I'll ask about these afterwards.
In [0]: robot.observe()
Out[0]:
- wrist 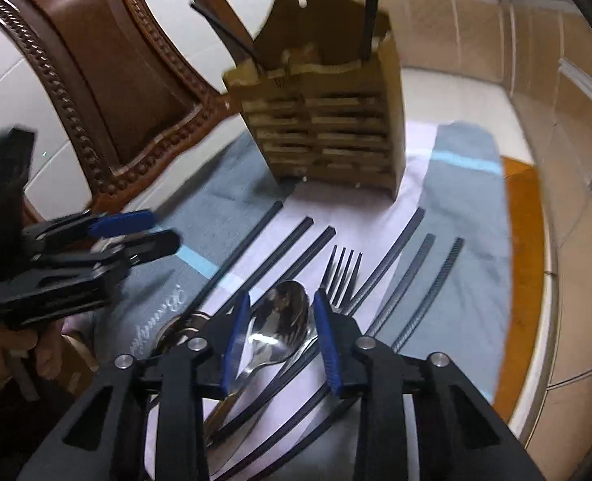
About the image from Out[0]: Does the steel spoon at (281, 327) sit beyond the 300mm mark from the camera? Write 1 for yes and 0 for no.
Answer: 0
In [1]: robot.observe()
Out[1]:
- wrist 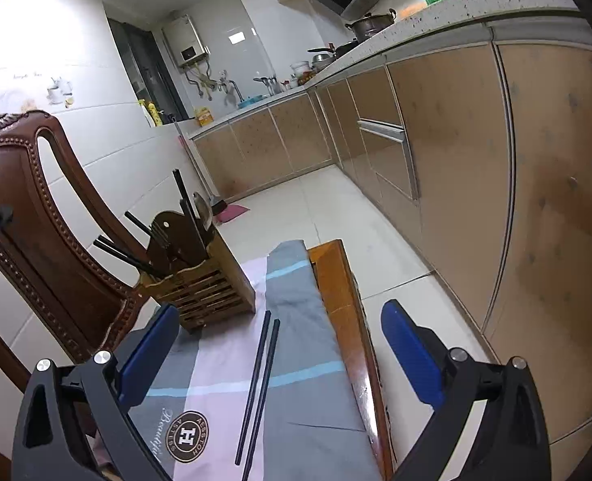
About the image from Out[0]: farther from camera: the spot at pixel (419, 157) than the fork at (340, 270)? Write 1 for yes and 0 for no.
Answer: 1
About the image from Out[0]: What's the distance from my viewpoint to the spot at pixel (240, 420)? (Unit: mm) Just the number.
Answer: 129
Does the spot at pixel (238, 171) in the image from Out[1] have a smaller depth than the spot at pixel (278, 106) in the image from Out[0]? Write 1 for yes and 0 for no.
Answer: 0
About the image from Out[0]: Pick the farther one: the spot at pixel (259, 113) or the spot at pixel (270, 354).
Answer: spot at pixel (259, 113)
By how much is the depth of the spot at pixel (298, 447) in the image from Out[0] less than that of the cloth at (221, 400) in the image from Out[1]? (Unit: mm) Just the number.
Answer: 160
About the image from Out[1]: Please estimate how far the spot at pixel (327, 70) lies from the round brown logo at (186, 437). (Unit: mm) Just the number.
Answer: 1383
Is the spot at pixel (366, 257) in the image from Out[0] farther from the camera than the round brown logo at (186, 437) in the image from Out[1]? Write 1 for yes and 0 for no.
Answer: 0
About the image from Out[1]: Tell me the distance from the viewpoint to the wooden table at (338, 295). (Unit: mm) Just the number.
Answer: 367
